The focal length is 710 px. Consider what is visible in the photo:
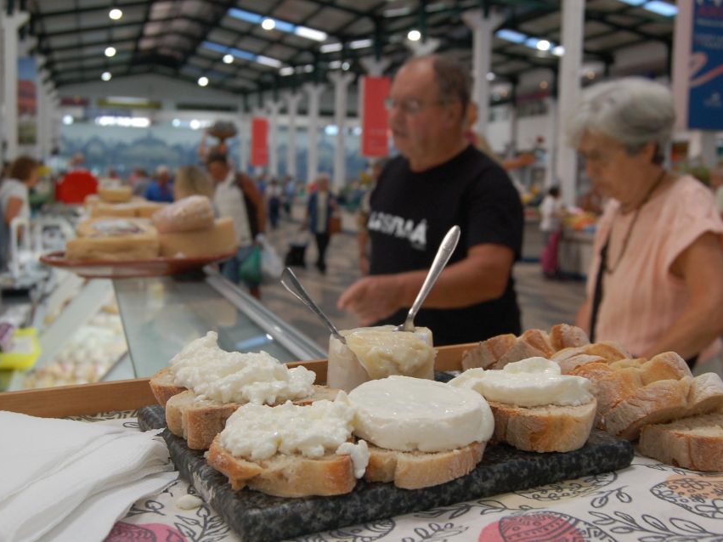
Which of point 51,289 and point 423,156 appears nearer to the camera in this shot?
point 423,156

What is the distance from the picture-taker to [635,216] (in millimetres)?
2337

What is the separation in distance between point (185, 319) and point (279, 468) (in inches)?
61.4

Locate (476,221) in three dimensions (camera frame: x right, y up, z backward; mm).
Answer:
(416, 180, -2563)

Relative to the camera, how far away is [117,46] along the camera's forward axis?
1181 inches

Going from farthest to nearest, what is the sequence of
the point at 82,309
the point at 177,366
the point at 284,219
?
1. the point at 284,219
2. the point at 82,309
3. the point at 177,366

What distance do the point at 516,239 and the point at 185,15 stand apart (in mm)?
26121

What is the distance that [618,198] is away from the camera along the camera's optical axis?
2379 mm

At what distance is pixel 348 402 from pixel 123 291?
6.92 feet

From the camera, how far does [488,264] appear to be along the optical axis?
249 cm

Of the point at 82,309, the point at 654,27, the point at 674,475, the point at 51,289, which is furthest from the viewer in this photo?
the point at 654,27

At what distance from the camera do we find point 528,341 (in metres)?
1.24

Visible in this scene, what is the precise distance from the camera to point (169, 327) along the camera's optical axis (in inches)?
85.9

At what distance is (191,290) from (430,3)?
17113mm

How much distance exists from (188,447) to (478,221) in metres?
1.78

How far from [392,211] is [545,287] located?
9.17 meters

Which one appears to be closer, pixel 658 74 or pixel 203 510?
pixel 203 510

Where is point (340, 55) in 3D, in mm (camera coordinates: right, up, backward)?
(-723, 7359, -24215)

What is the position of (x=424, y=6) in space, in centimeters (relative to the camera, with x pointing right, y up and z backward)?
(153, 643, -1718)

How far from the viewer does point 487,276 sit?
2504 millimetres

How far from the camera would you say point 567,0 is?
37.3 feet

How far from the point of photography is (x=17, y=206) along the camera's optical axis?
715 centimetres

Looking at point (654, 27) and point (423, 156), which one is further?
point (654, 27)
